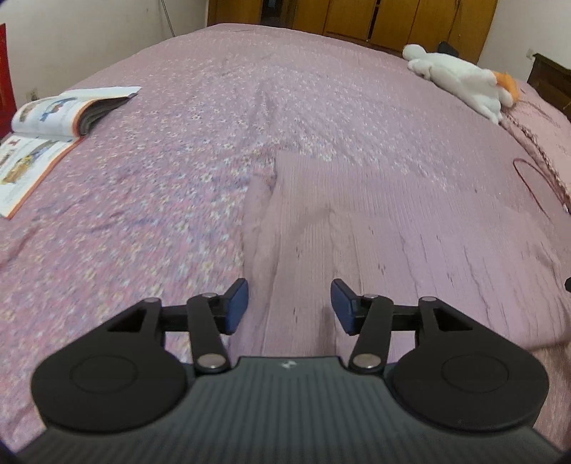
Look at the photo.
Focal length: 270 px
<question>Is there a plush toy in view? (Y/N)</question>
<answer>Y.</answer>
<question>Let me know the depth of the pink ribbed garment at (375,228).</question>
<answer>260 mm.</answer>
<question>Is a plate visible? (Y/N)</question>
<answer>N.</answer>
